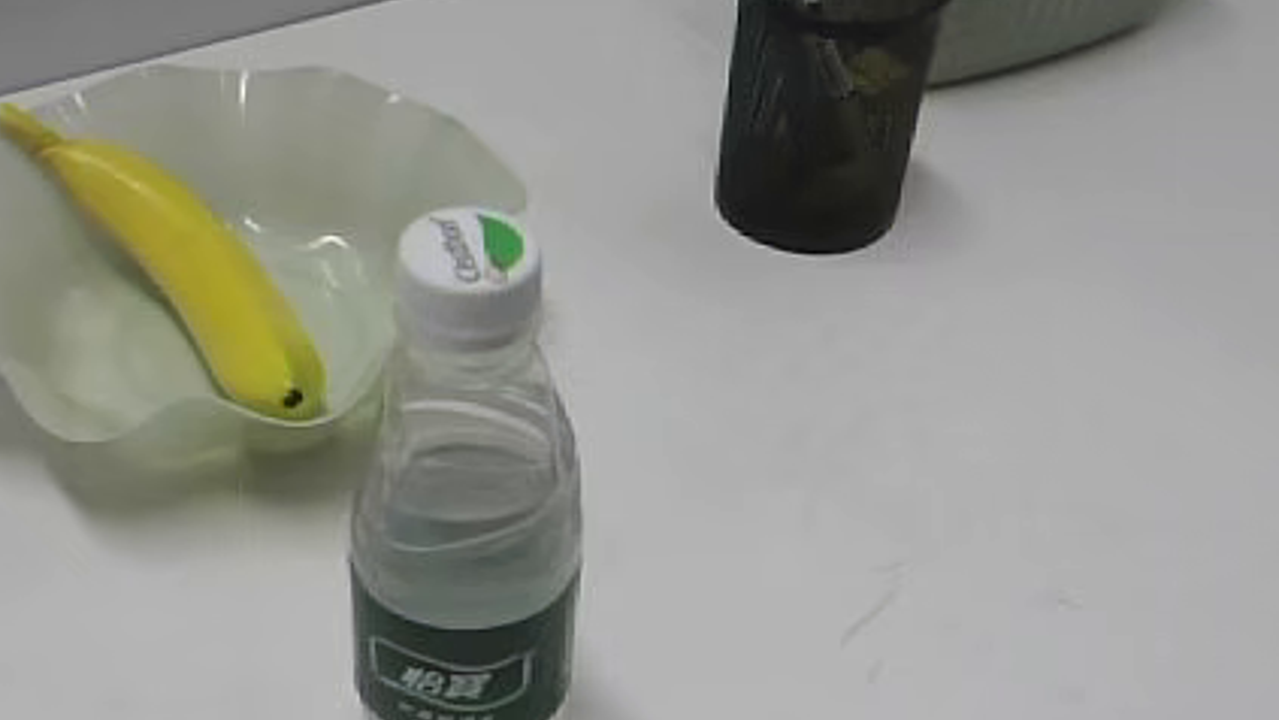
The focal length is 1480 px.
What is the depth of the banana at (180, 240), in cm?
52.1
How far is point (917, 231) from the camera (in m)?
0.62
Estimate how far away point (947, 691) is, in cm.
45.4
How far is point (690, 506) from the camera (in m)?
0.50
